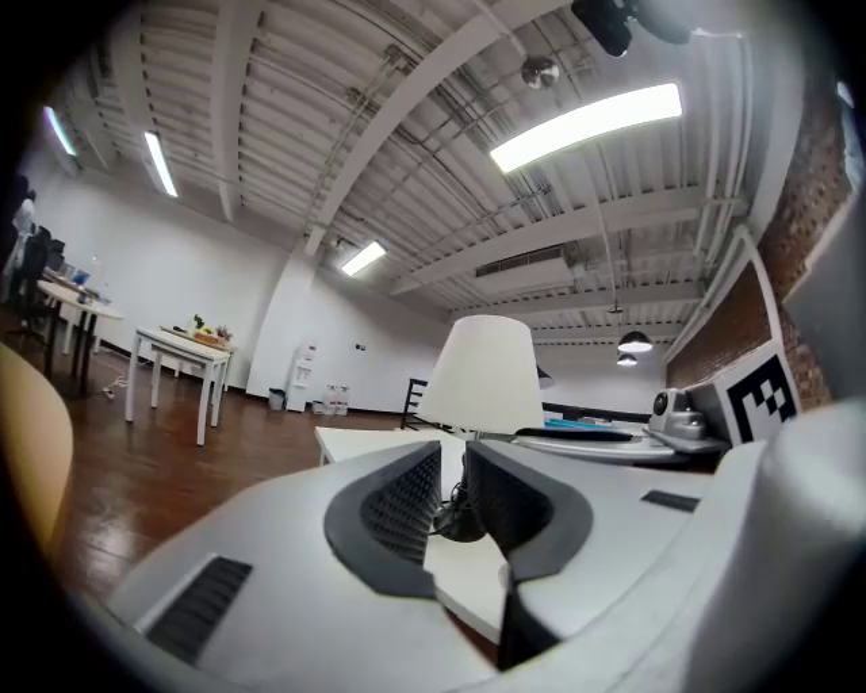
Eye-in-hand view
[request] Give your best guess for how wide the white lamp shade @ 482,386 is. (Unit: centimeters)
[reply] I'd put it at 15.1 centimeters.
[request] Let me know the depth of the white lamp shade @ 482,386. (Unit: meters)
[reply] Looks like 0.252 meters.
